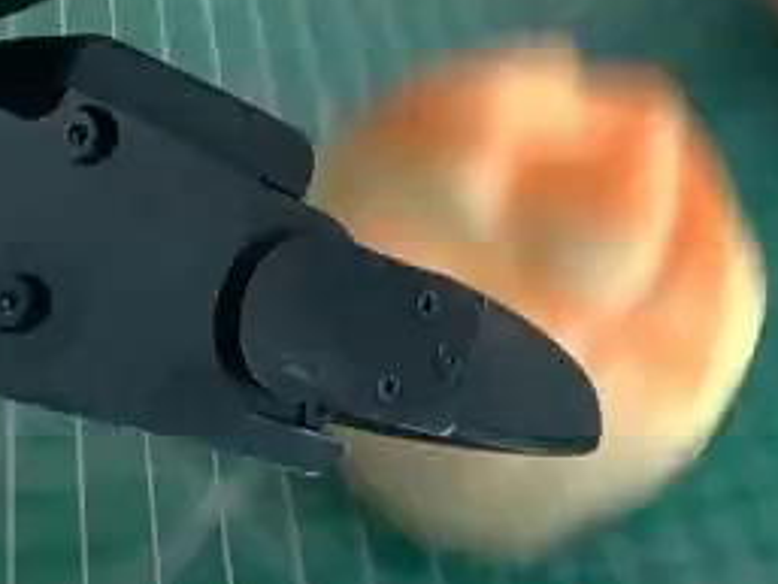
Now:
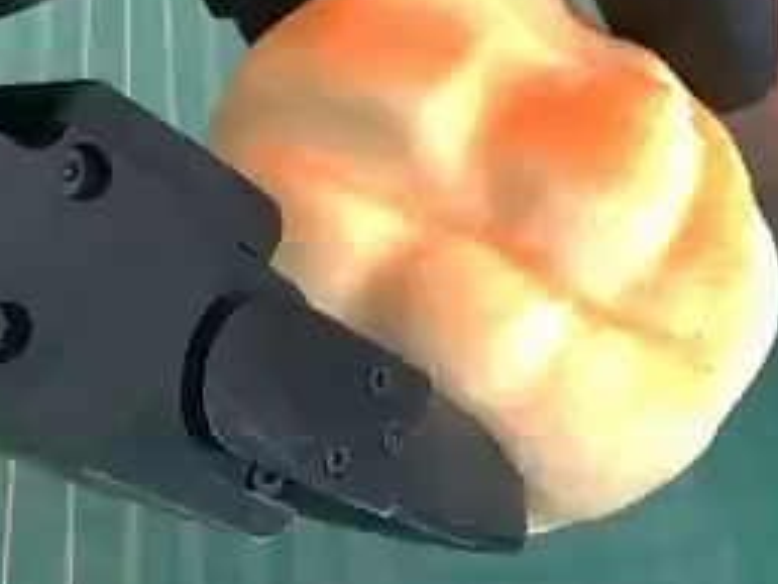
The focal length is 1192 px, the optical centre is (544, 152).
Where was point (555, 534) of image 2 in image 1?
hidden
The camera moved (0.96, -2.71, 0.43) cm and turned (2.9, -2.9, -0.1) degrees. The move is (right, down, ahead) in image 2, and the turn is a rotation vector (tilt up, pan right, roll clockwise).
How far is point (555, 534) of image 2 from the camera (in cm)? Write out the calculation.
Match in image 1: hidden, so can't triangulate
Estimated depth ≈ 21.0 cm
